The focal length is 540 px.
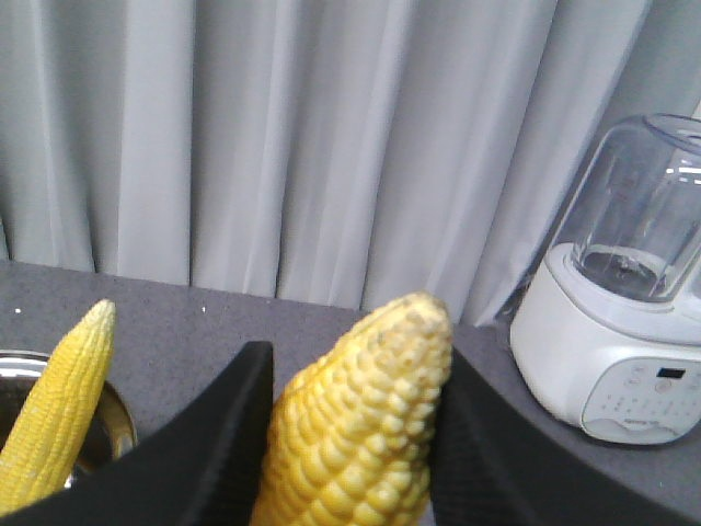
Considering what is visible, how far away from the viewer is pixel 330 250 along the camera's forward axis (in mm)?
779

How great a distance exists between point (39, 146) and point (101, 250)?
0.16 meters

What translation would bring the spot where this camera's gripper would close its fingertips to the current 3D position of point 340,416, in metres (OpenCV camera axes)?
(-0.002, 0.000, -0.022)

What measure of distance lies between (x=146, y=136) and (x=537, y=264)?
55.0 centimetres

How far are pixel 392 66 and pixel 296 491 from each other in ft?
1.99

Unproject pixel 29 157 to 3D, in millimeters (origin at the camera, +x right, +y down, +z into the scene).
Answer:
(-412, -118, 706)

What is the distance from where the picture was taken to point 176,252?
2.528 ft

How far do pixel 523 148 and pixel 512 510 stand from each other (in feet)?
2.25

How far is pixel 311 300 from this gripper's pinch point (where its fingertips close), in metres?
0.71

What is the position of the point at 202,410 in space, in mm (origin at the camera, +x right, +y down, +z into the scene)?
(-23, 26, 86)

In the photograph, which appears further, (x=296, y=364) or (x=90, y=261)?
(x=90, y=261)

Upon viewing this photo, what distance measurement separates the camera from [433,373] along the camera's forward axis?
0.320ft

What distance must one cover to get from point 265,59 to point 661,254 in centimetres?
52.1

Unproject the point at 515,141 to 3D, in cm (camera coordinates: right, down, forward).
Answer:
(21.1, -13.6, 69.6)

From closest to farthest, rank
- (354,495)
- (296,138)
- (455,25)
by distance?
(354,495) → (455,25) → (296,138)

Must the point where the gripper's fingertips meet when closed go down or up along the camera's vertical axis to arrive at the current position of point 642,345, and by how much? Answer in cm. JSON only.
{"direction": "down", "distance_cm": 7.4}

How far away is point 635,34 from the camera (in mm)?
619

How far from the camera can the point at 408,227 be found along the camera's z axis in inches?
30.22

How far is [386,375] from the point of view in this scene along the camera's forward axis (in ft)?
0.32

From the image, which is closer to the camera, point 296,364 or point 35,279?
point 296,364

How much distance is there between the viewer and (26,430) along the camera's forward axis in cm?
40.2

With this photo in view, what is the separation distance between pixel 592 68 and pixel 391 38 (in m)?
0.24

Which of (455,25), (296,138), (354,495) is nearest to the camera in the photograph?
(354,495)

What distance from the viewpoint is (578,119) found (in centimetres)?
67.3

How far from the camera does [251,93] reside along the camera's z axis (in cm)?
67.1

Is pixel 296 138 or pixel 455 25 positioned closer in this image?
pixel 455 25

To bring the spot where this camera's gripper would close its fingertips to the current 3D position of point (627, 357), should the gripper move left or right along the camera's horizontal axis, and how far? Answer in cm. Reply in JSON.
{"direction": "right", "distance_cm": 29.8}
